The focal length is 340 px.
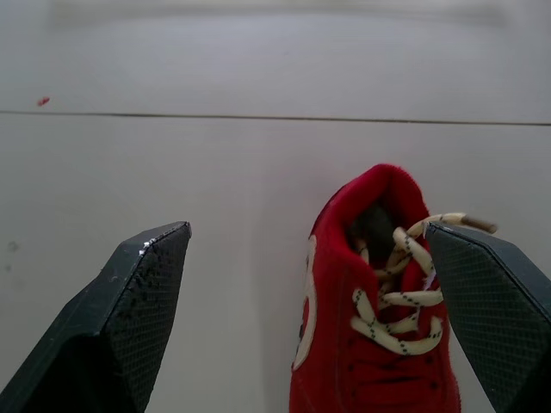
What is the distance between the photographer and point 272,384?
162 mm

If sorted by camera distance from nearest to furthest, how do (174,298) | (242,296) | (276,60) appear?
1. (174,298)
2. (242,296)
3. (276,60)

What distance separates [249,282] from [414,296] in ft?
0.28

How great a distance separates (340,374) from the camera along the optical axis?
135 mm

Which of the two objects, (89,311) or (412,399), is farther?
(412,399)

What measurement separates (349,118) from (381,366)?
0.17 metres

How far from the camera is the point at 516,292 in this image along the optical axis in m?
0.06

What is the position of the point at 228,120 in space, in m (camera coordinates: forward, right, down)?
(0.230, -0.032, -0.056)

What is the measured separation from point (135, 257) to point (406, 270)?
10.5 cm

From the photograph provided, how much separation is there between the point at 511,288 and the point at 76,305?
0.267 feet

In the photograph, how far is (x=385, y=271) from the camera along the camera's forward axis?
0.14m

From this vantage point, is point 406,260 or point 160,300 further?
point 406,260

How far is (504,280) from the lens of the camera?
0.214 ft

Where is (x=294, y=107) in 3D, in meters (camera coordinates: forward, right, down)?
(0.242, 0.013, -0.069)

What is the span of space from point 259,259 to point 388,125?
0.14m

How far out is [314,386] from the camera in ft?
0.46

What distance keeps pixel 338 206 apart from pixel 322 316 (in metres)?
0.05

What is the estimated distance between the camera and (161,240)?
0.267 ft

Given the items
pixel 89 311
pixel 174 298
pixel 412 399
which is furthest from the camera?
pixel 412 399

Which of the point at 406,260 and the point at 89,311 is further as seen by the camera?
the point at 406,260

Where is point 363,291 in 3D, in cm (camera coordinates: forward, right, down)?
(13.4, 3.5, 3.5)

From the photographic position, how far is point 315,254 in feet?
0.51

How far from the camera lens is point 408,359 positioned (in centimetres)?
13.0
